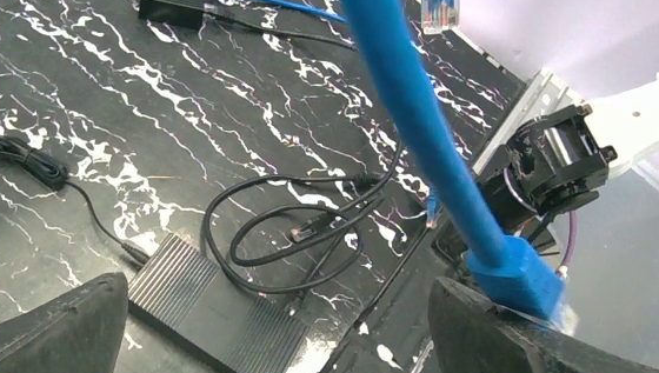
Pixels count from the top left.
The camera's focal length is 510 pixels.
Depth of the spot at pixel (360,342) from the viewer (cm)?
45.7
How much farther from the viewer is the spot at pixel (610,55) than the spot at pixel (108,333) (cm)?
59.5
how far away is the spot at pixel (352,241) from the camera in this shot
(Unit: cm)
50.4
